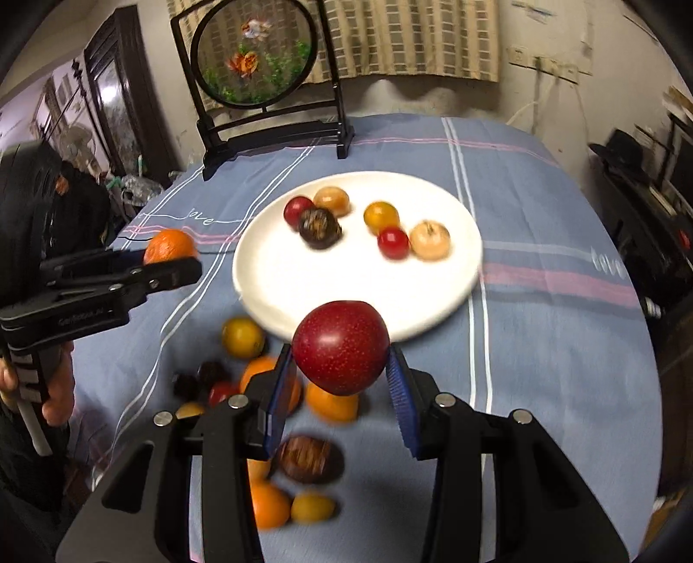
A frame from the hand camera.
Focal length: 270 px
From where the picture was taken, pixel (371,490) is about 13.9 centimetres away.
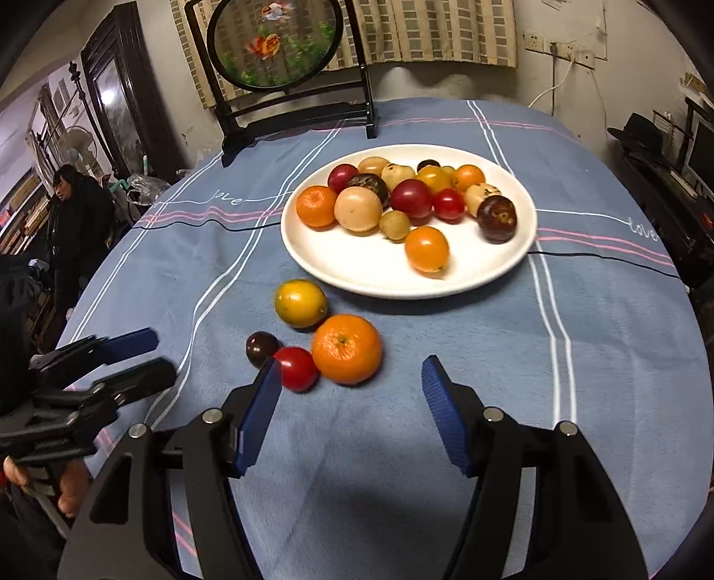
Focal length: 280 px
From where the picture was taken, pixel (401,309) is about 20.7 centimetres away.
